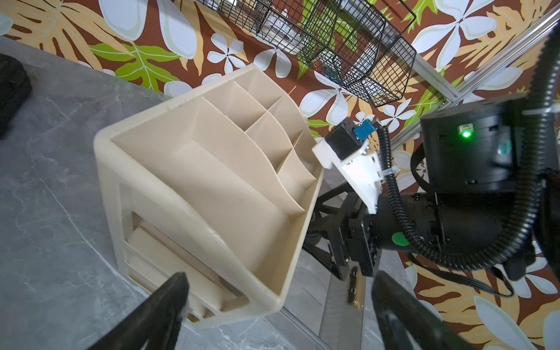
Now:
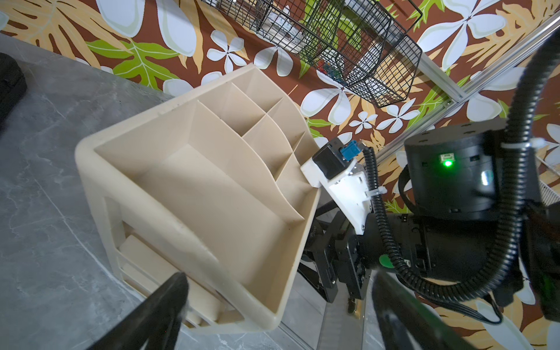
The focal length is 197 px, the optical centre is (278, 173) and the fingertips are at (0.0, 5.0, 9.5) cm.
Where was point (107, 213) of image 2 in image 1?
[120, 201]
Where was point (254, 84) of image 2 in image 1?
[255, 83]
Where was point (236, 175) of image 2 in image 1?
[239, 169]
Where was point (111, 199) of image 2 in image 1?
[126, 186]
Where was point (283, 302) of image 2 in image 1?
[286, 286]
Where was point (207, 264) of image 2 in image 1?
[215, 248]
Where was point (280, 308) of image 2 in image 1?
[283, 291]
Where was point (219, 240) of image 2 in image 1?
[223, 230]
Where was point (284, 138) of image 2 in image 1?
[284, 134]
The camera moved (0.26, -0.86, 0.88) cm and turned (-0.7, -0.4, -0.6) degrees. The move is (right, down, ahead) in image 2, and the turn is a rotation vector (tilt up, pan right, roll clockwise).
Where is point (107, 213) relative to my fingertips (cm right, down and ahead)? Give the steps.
Same point in image 1: (120, 201)
Lens distortion: small
With the camera's turn undone = (120, 201) rotated by (0.7, 0.4, 0.6) degrees = (122, 197)
Parallax in y = 197 − 213 = -16 px
Pixels from centre = 197 − 173 = 24 px
Depth = (focal length × move down − pixels from centre × move ahead) / parallax = (197 × (-0.86) − 24 × 0.88) / (-16) = (-169.42 − 21.12) / (-16) = -190.54 / (-16) = 11.9 cm
Right of the camera = (x − centre x) × depth / focal length = (107 − 278) × 11.9 / 197 = -10.3 cm
Down from the camera = (y − centre y) × depth / focal length = (213 − 173) × 11.9 / 197 = 2.4 cm
From the fingertips = (right, down, depth) − fingertips = (-10.3, 2.4, 11.9) − (0.0, 5.0, 9.5) = (-10.3, -2.6, 2.4) cm
Would the fingertips close on that exact spot? no
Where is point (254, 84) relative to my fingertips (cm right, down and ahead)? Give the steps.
Same point in image 1: (255, 83)
Lens distortion: small
With the camera's turn undone = (255, 83) rotated by (0.7, 0.4, 0.6) degrees = (257, 80)
Parallax in y = 80 − 84 = -4 px, too small to triangulate
Estimated depth ≈ 25.1 cm
Right of the camera ≈ -3.1 cm
Down from the camera ≈ -10.6 cm
From the fingertips = (right, down, depth) − fingertips = (-3.1, -10.6, 25.1) − (0.0, 5.0, 9.5) = (-3.1, -15.6, 15.6) cm
Would the fingertips close on that exact spot? no
